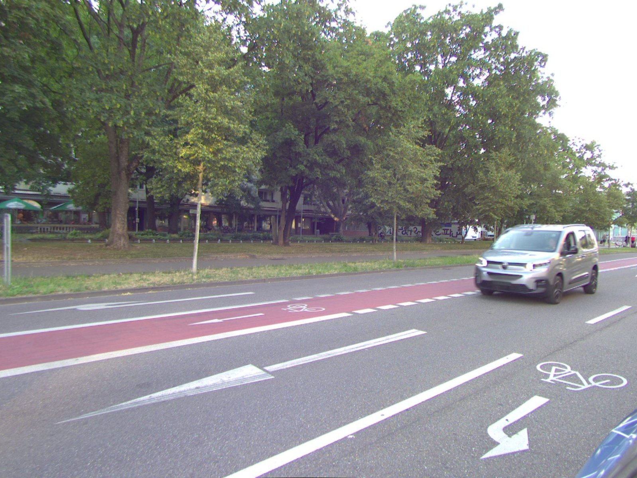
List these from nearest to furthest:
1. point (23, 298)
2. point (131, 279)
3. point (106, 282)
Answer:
point (23, 298) → point (106, 282) → point (131, 279)

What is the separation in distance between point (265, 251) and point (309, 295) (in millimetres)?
10886

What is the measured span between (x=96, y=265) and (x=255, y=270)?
5494mm

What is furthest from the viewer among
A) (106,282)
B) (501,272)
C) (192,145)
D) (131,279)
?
(192,145)

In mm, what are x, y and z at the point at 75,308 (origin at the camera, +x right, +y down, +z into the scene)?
(-4726, 1302, 7572)

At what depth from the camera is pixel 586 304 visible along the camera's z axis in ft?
29.3

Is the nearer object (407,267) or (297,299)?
(297,299)

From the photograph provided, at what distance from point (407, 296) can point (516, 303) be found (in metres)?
2.35

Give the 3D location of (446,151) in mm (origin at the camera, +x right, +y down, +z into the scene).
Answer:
(8512, -5611, 26556)

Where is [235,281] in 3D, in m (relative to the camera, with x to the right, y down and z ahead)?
(-2.48, 1.20, 11.64)

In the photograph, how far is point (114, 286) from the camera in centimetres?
968

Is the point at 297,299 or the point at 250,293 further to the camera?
the point at 250,293

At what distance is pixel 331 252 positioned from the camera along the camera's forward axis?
2203 centimetres

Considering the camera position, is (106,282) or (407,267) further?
(407,267)

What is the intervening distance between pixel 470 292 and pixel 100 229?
100 ft

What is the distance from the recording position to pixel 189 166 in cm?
1187

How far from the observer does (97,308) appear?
7495mm

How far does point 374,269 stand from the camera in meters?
15.7

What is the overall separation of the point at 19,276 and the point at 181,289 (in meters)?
4.59

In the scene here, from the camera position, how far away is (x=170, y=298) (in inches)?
349

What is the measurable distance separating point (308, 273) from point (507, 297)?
6.35m

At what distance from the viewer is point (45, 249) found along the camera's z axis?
607 inches

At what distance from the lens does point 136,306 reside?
25.7ft
